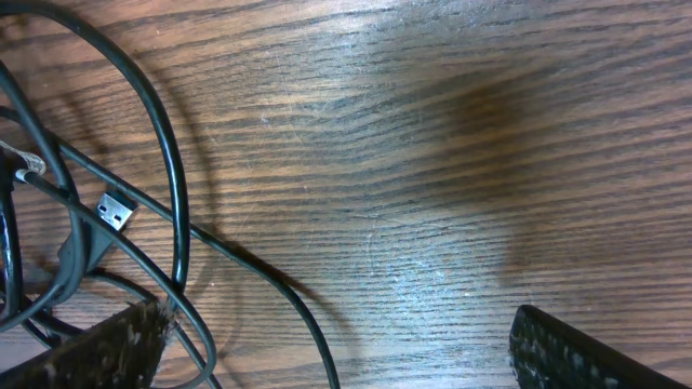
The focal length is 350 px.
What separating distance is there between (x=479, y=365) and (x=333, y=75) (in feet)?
0.366

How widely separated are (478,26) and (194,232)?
11.5 centimetres

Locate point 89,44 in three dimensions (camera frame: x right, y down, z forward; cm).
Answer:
(-8.5, -5.0, 11.6)

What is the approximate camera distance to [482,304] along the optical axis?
11.6 cm

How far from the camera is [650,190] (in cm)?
9.4

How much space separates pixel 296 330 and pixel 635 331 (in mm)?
114

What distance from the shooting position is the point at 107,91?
12.1 cm

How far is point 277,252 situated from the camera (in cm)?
12.8

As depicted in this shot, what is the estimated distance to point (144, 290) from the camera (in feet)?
0.491

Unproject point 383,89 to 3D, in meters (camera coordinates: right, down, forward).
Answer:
(0.012, -0.030, 0.100)

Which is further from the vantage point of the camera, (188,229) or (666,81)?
(188,229)

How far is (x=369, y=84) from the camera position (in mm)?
101

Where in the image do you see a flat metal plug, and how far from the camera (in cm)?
[114, 211], 13.3 cm

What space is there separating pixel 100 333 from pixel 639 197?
136 mm

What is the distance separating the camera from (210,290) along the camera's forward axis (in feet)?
0.464

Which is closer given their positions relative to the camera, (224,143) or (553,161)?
(553,161)

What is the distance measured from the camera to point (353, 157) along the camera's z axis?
10.9cm

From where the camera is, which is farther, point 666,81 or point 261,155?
point 261,155
